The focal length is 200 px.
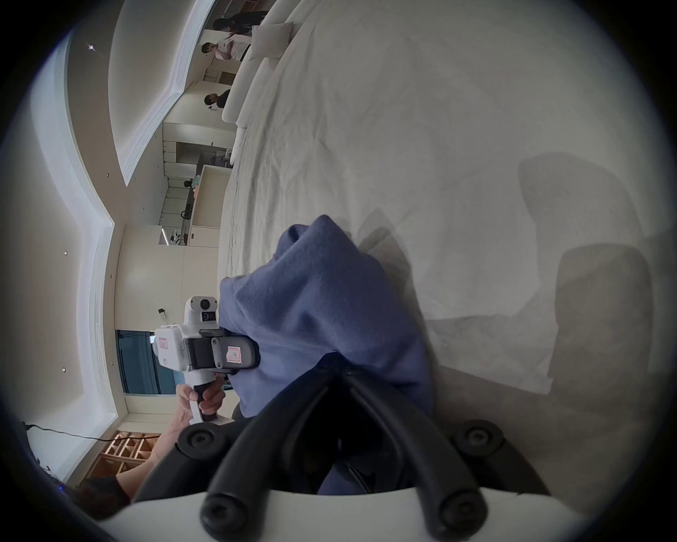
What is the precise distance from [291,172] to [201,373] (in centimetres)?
30.0

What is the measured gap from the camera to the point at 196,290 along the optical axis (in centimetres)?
291.4

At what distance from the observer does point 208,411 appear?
221 mm

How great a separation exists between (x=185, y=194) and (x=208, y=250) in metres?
4.01

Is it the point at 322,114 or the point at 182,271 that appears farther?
the point at 182,271

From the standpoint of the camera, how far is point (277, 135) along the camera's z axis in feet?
0.72

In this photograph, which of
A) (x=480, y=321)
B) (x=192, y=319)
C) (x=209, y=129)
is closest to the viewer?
(x=480, y=321)

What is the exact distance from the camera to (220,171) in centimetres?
382.0

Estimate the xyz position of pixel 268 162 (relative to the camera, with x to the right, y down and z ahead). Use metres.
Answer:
(-0.095, -0.148, 0.238)

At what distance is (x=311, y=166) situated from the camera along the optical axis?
0.478 ft

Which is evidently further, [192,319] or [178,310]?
[178,310]

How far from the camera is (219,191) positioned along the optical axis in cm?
375.5

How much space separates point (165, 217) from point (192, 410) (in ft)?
23.05

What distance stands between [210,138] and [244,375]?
571.8 centimetres

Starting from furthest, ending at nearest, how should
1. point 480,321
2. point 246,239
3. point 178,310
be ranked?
1. point 178,310
2. point 246,239
3. point 480,321

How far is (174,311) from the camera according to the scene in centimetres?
258.6

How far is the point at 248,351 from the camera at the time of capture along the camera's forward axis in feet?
0.66

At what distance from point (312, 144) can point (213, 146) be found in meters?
6.25

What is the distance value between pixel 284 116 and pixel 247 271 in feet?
0.77

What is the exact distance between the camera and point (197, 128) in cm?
317.2

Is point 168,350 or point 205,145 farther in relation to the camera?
point 205,145

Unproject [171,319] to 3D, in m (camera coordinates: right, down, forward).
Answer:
(-2.760, 0.796, 2.517)

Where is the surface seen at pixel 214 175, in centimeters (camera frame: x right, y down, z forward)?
(-283.9, -220.3, 370.8)
